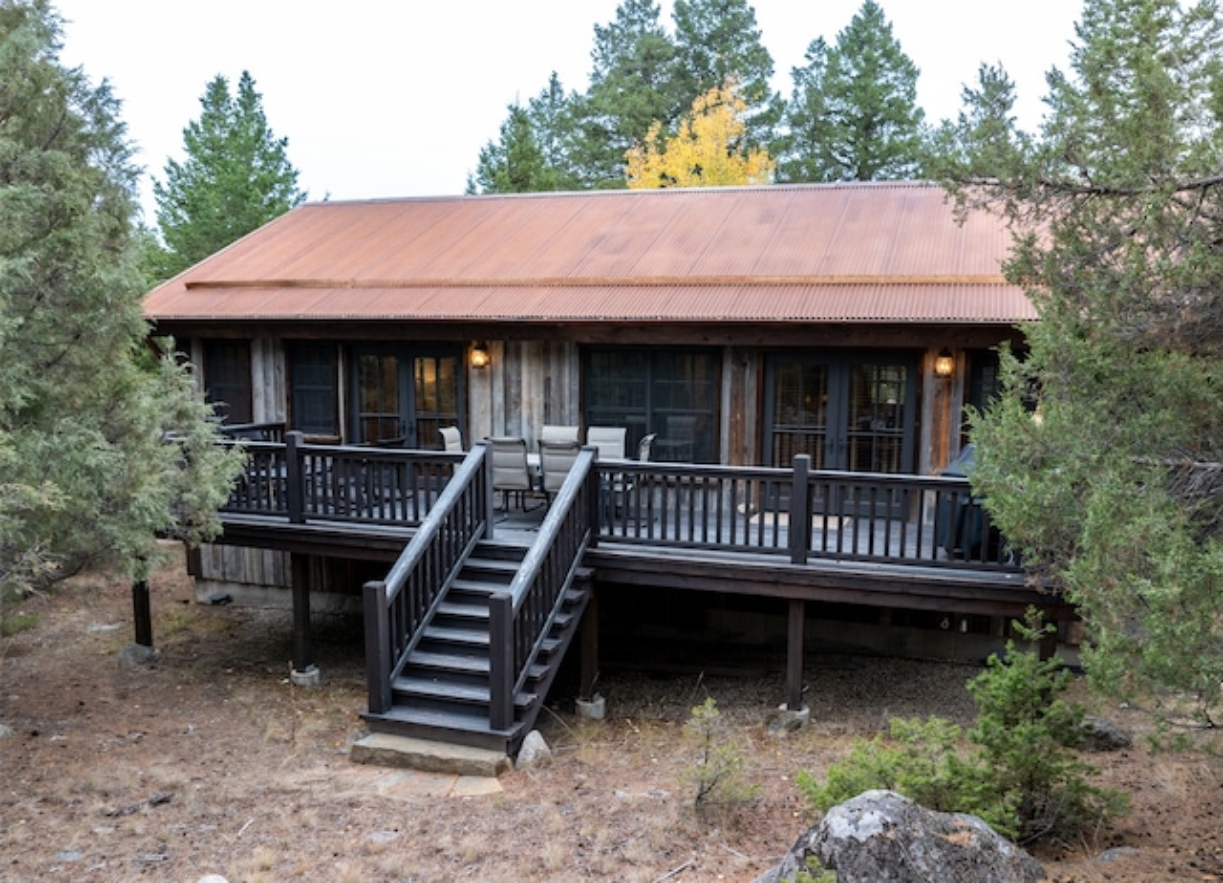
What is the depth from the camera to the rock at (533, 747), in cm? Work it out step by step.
Edge pixels: (532, 730), (532, 768)
Real span across the line of sight ≈ 28.1 cm
Apparent span = 768 − 730 = 38 px
Focal length ≈ 910 px
Distance from the camera = focal length × real span ÷ apparent span = 910 × 28.1 ÷ 38 = 672.9 cm
